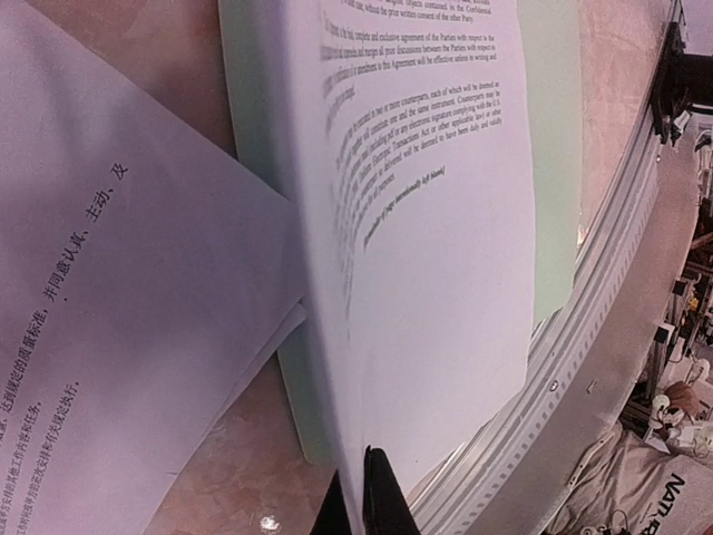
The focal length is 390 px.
The metal rail at column 579, row 357 is how far from the camera? (Unit: cm) Answer in a sentence.
Answer:
Relative to the camera, the metal rail at column 579, row 357 sits at a depth of 31.9 cm.
Depth reading at the surface at column 242, row 95? (Unit: cm) Answer in a sentence.
Answer:
Judging by eye, the surface at column 242, row 95 is 10.1 cm from the camera.
Could you estimate how far the surface at column 606, row 151 is from the camera? (Unit: cm) Answer in a sentence.
Answer:
From the lens, the surface at column 606, row 151 is about 25.2 cm away.
From the camera, how far is the surface at column 114, row 389? (Unit: cm) Answer in a sentence.
Answer:
The camera depth at the surface at column 114, row 389 is 10.2 cm.
Compare the surface at column 443, row 142 with the surface at column 292, row 147: which one is closer to the camera? Answer in a sentence.
Answer:
When the surface at column 443, row 142 and the surface at column 292, row 147 are compared by distance to the camera, the closer is the surface at column 292, row 147.
